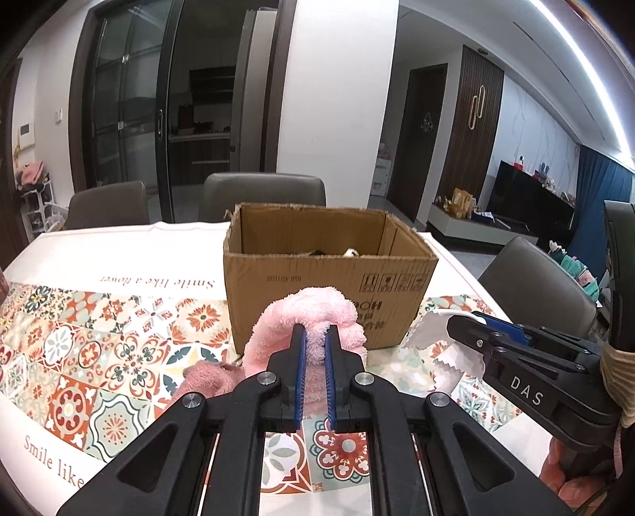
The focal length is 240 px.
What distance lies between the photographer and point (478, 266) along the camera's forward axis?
2182 millimetres

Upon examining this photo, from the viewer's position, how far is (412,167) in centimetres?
283.3

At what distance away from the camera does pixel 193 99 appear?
2.562 metres

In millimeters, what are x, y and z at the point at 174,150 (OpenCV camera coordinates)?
(-1944, -1665, 2689)

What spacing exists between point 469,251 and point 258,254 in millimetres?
2762

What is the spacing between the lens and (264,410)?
65mm

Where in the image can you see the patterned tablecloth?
(99, 357)

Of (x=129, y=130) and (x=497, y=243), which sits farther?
(x=497, y=243)

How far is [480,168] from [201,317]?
3.050 meters

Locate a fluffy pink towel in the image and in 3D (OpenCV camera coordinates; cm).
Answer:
(314, 318), at (0.0, 2.5, 12.7)

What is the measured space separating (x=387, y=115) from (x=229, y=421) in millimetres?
4238

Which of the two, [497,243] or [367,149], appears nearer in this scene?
[367,149]

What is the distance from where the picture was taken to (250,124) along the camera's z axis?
129.7 centimetres

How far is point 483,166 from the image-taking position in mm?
2162

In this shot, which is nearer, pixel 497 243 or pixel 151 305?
pixel 151 305

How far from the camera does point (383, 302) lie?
0.890ft

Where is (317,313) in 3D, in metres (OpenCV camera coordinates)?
(0.001, 0.023, 0.129)

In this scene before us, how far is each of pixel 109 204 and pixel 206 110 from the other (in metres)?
3.152

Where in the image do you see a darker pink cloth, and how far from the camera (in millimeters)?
(206, 377), 214 millimeters

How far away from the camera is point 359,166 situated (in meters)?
1.376
